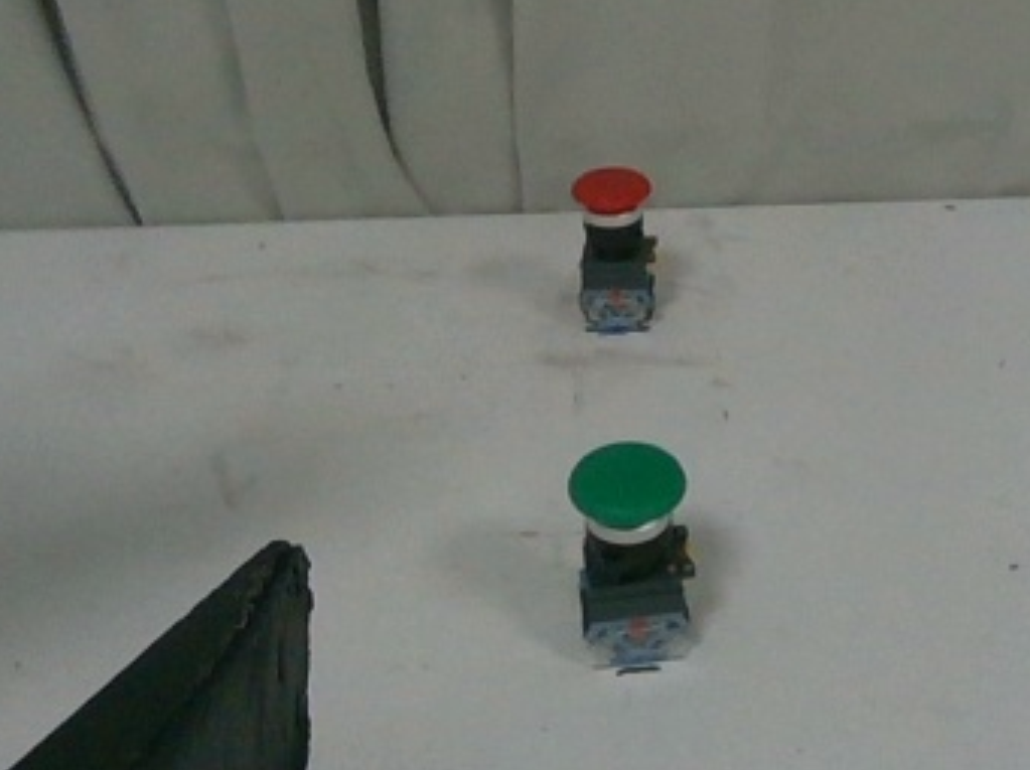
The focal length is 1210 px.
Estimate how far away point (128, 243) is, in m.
0.69
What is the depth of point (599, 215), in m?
0.57
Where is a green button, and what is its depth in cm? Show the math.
Location: (626, 487)
Edges: (577, 509), (674, 460)
Size in the image = sqrt((674 - 577)**2 + (509 - 460)**2) = 109 px
Actual size ~ 3.5 cm
Distance = focal length * actual size / size in the image = 1210 * 3.5 / 109 = 38.9 cm
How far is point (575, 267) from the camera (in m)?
0.66
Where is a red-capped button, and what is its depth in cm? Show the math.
Location: (611, 188)
Edges: (572, 191), (650, 191)
Size in the image = 650 - 572 = 78 px
Actual size ~ 3.7 cm
Distance = focal length * actual size / size in the image = 1210 * 3.7 / 78 = 57.4 cm
